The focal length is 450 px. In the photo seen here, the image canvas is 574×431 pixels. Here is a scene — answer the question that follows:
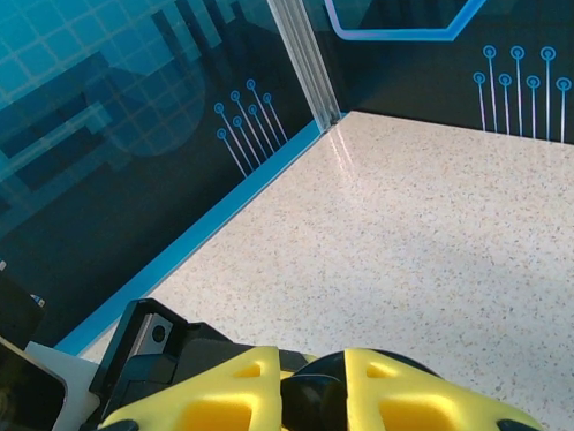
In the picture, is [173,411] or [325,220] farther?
[325,220]

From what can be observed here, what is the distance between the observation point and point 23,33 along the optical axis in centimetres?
55.6

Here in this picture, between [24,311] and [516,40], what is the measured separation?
0.59m

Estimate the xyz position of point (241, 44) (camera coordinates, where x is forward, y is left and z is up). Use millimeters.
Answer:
(745, 75, 284)

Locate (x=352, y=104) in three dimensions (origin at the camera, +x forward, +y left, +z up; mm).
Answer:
(840, -123, 209)

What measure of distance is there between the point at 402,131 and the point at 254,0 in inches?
12.90

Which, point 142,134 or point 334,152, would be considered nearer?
point 142,134

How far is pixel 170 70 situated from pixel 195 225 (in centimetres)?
25.2

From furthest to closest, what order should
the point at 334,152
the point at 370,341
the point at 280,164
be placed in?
the point at 280,164 → the point at 334,152 → the point at 370,341

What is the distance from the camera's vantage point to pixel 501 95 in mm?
599

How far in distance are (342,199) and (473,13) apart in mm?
300

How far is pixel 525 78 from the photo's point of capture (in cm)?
55.8

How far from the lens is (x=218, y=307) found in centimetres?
59.5

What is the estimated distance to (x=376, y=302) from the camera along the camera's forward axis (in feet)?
1.66

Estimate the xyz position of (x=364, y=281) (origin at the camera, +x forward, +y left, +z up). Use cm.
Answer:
(53.3, -9.2, -7.8)

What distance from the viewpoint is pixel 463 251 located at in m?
0.51

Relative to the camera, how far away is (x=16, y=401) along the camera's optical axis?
0.341 ft

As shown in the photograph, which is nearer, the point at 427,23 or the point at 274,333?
the point at 274,333

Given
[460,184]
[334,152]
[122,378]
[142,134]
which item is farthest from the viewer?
[334,152]

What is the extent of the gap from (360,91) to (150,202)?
0.41 metres

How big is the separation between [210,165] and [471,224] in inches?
17.17

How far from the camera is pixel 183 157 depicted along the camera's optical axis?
736 mm

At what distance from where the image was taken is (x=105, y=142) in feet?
2.14
